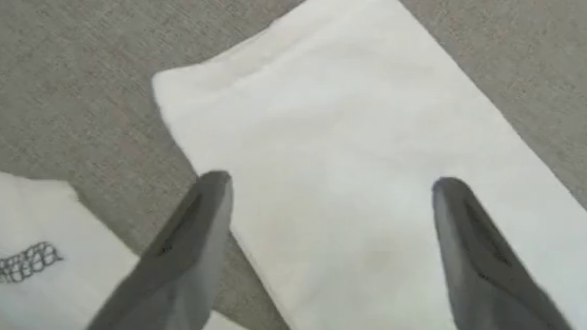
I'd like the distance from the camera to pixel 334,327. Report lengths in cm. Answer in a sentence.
Pixel 334,327 appears at a camera distance of 16.1 centimeters.
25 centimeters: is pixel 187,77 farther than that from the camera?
no
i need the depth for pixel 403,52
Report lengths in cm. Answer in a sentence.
Along the camera's viewing axis, pixel 403,52 is 19.2 centimeters out.
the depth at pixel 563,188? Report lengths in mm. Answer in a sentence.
In this image, the depth of pixel 563,188 is roughly 185 millimeters.
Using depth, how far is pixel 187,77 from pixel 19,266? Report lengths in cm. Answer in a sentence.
A string stretched from pixel 187,77 to pixel 19,266 would measure 7.6 centimeters.
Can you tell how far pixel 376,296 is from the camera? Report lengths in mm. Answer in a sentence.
Looking through the camera, pixel 376,296 is about 165 millimeters away.
